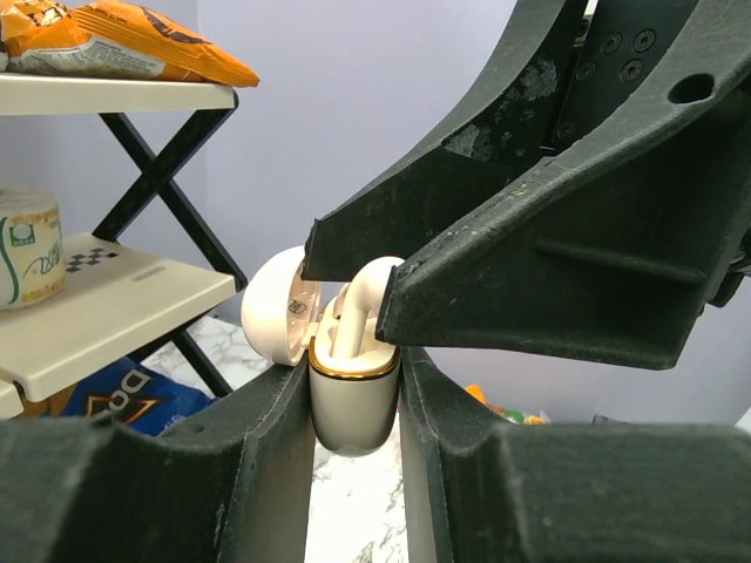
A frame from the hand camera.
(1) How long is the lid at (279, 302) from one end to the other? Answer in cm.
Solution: Roughly 3.0 centimeters at its longest.
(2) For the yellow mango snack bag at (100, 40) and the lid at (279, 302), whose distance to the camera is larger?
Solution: I'd go with the yellow mango snack bag.
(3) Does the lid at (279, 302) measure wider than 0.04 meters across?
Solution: no
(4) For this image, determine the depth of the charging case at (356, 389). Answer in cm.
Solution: Maybe 9.7 centimeters.
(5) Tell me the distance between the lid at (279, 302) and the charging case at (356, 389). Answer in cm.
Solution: That's roughly 3.2 centimeters.
